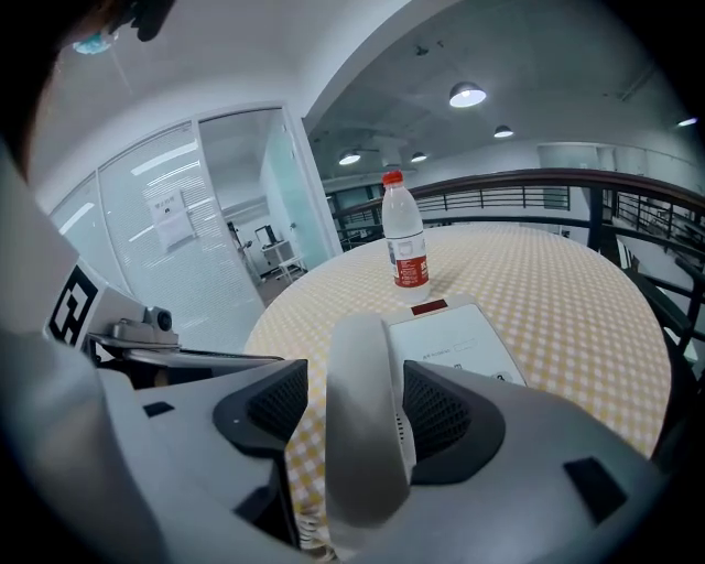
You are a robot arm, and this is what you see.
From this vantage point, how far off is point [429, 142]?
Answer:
395.3 centimetres.
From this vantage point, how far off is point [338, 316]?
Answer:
32.9 centimetres.
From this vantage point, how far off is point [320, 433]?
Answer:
13.6 centimetres.
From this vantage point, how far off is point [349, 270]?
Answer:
56.6 centimetres.
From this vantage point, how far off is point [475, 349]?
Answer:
11.6 centimetres.
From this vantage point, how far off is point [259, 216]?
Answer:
394.3 centimetres.
